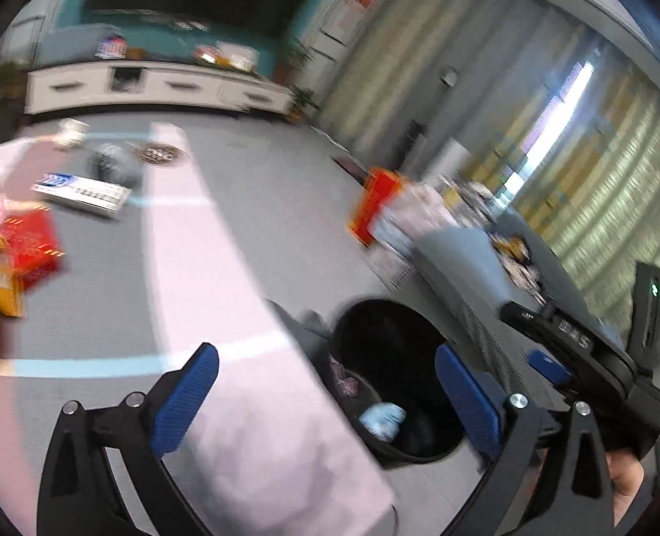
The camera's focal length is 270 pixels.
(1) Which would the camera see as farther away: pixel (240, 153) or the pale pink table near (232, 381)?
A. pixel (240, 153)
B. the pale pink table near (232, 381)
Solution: A.
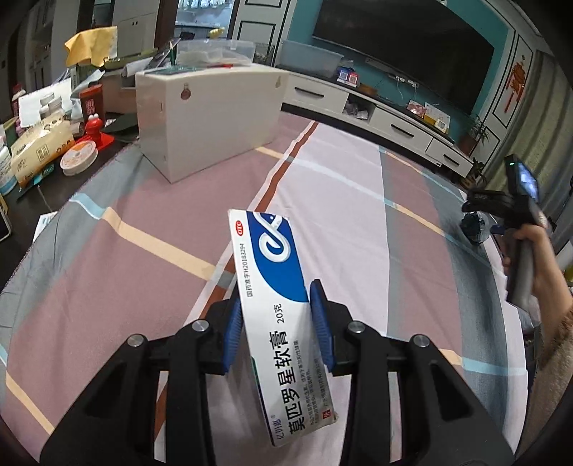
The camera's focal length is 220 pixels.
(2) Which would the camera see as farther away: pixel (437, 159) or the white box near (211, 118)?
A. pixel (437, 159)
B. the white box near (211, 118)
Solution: A.
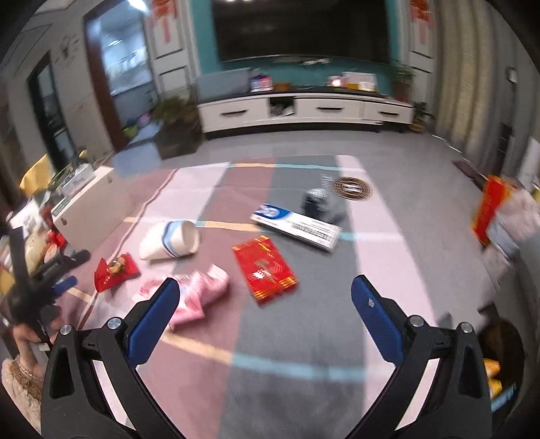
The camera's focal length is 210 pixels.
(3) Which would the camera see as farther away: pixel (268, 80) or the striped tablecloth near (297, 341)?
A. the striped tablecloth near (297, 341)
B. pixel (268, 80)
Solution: B.
